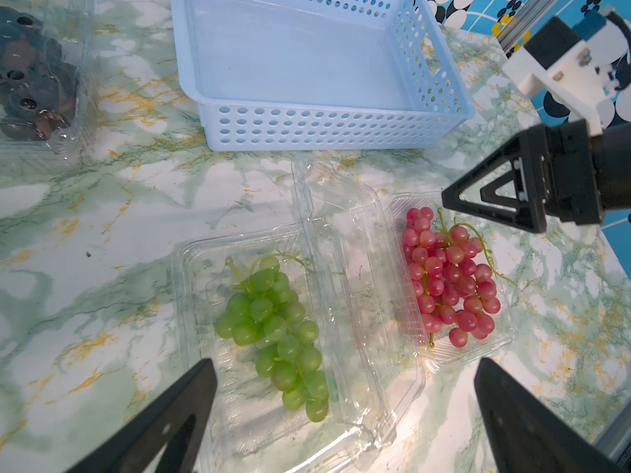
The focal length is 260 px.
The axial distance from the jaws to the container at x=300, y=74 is 13.9 inches.
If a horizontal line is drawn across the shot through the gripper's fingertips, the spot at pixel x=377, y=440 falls below it.
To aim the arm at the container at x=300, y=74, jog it 2.2 inches left and 3.7 inches up.
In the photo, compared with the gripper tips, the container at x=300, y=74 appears higher.
